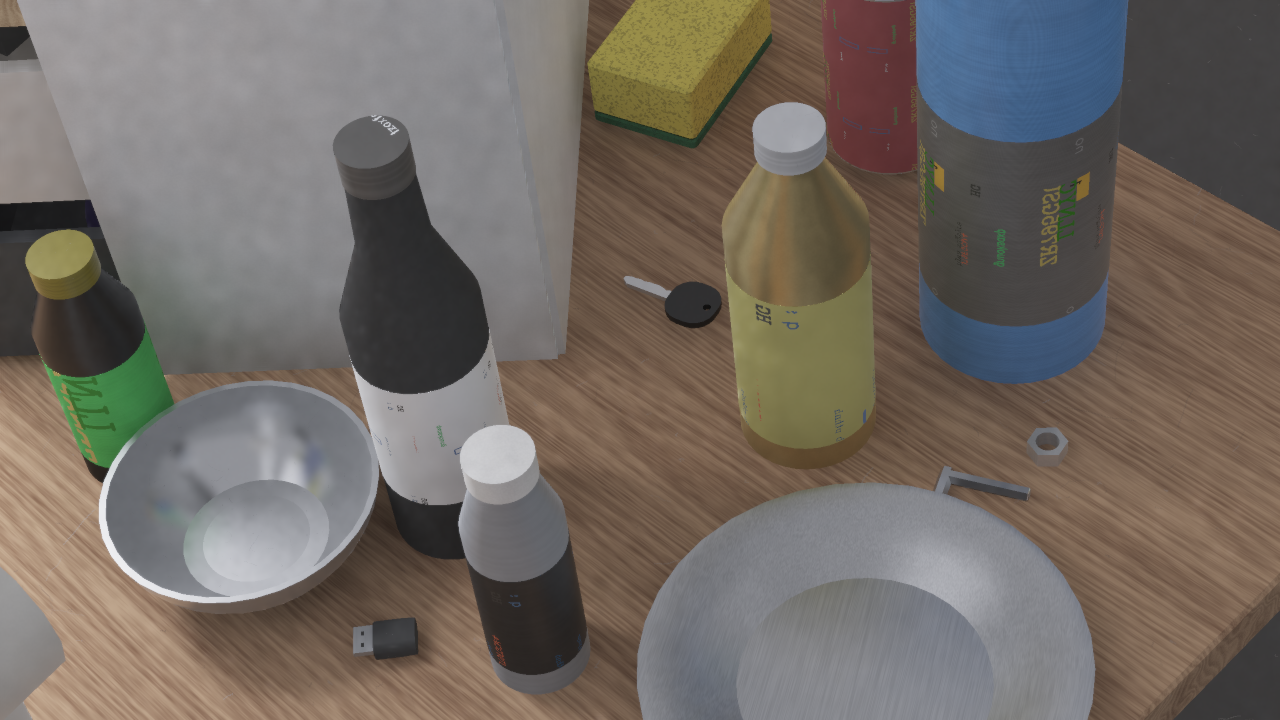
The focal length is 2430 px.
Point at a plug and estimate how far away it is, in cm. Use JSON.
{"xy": [386, 639], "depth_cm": 105.8}
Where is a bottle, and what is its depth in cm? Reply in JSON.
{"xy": [800, 297], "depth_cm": 102.5}
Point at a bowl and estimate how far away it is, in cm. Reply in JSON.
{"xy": [240, 496], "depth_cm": 112.7}
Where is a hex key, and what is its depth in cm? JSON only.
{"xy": [979, 484], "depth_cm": 109.0}
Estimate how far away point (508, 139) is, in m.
1.063
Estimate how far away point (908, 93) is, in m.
1.187
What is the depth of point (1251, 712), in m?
1.958
